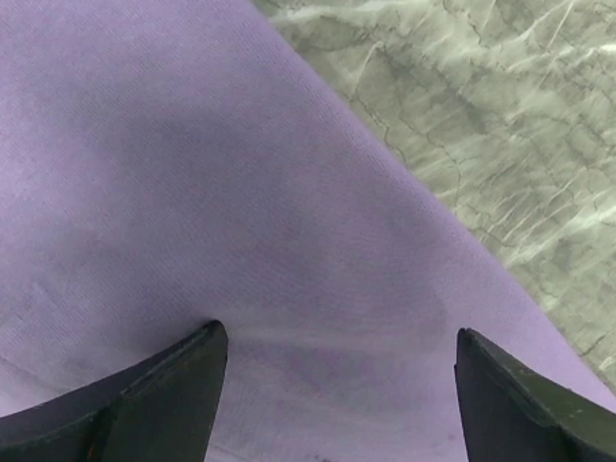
Prompt: What is the Euclidean distance from the gripper fingertips to the lavender cloth at (146, 175)?
Response: I'd put it at 2.6 in.

